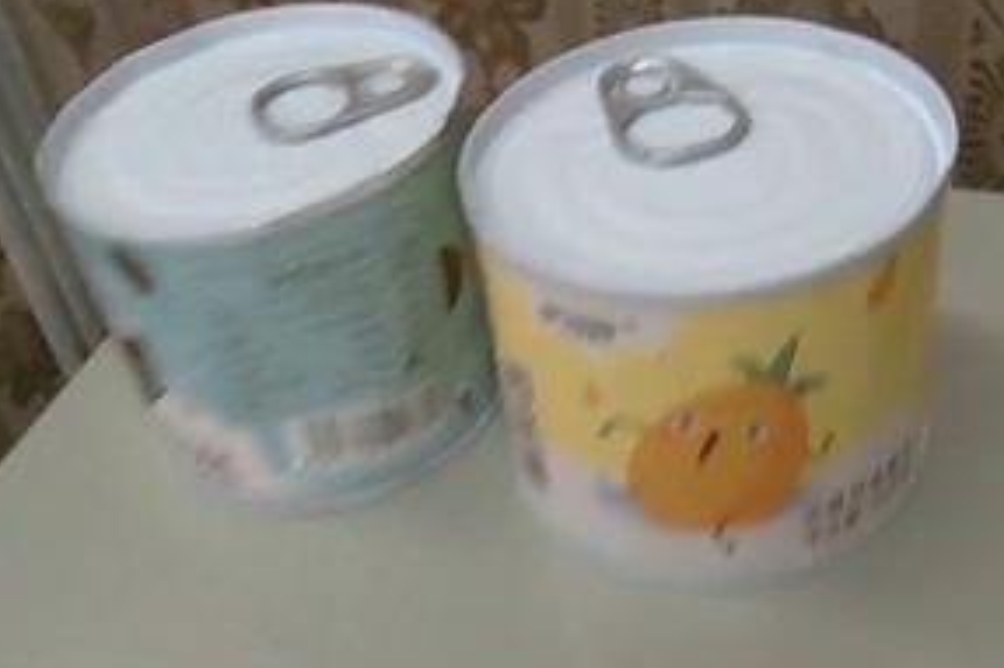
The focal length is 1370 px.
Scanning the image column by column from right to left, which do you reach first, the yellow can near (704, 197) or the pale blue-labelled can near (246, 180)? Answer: the yellow can
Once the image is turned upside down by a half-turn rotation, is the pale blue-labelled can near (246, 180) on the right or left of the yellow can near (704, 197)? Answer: right
